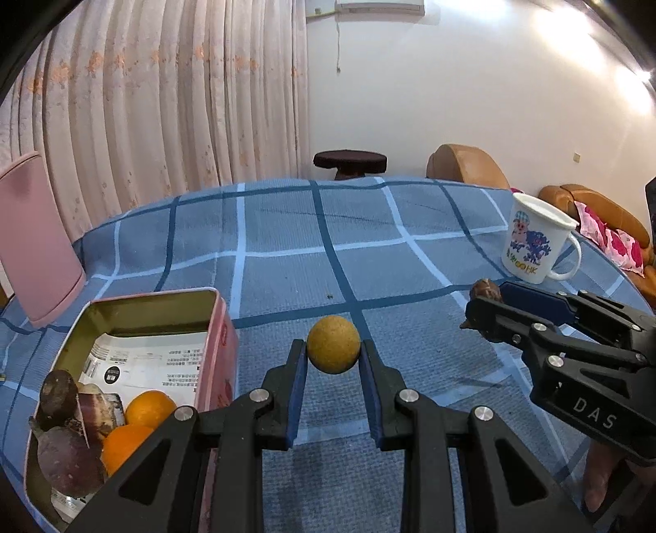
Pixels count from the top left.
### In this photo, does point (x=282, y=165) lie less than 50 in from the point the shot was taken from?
no

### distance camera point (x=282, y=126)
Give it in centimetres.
Depth: 175.3 cm.

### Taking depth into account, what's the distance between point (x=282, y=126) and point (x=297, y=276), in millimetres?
The distance is about 2002 mm.

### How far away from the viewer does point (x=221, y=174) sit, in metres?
1.248 m, roughly.

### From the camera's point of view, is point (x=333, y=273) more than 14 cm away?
yes

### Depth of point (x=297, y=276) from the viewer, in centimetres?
I'd estimate 25.2 cm.

